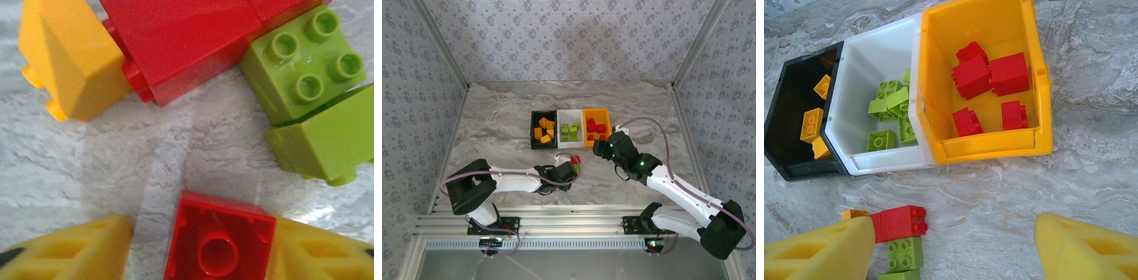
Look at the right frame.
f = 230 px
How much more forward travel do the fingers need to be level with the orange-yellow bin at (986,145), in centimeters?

The orange-yellow bin at (986,145): 13.4 centimeters.

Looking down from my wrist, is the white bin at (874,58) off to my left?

Yep

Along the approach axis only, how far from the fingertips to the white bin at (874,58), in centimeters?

It's 28.5 centimeters.

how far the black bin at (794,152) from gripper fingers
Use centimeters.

About 34.2 centimeters straight-line.

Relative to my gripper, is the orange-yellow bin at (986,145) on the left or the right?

Right, no doubt.

